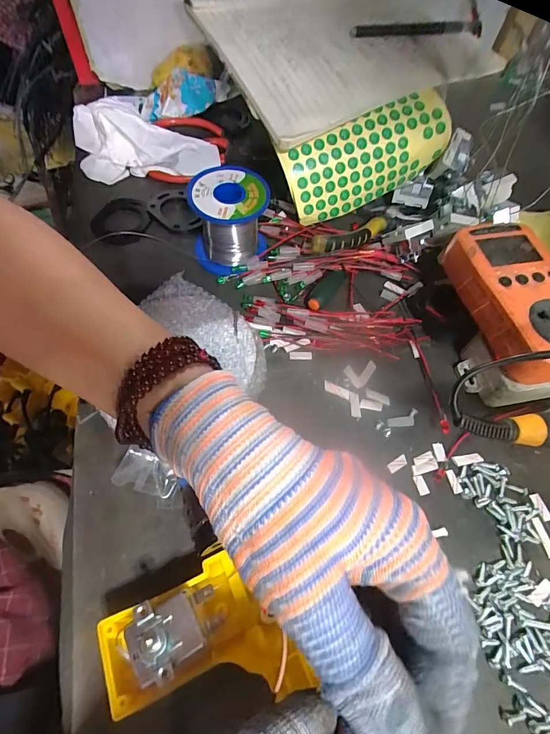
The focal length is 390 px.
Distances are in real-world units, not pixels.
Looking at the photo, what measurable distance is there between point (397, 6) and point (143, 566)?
641mm

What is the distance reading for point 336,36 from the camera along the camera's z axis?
1.215 feet

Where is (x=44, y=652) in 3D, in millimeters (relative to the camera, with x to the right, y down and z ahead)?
(-163, 201, 273)

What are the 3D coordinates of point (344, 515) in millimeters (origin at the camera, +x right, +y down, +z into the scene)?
(23, 50, 130)

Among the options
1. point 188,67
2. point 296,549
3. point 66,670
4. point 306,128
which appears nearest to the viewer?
point 296,549

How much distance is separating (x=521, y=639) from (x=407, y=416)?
5.76 inches

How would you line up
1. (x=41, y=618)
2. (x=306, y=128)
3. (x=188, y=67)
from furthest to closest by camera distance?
1. (x=188, y=67)
2. (x=306, y=128)
3. (x=41, y=618)

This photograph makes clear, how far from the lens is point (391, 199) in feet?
1.283

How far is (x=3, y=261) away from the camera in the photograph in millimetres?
178

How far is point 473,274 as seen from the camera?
0.292 metres

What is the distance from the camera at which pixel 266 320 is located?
32.4 centimetres

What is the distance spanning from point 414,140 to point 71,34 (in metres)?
0.395

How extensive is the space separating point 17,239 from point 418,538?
0.217m

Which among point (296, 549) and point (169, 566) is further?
point (169, 566)

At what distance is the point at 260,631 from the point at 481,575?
0.470 feet

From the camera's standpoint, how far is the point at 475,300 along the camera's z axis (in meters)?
0.293

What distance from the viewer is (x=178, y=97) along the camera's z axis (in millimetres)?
448

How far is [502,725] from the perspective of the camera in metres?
0.212

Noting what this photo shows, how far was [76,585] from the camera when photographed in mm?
230

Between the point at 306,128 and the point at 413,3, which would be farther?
the point at 413,3

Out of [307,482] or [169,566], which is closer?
[307,482]

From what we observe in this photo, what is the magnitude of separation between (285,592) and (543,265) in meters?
0.298

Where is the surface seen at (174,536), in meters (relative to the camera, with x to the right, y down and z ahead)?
(-0.063, 0.107, 0.245)
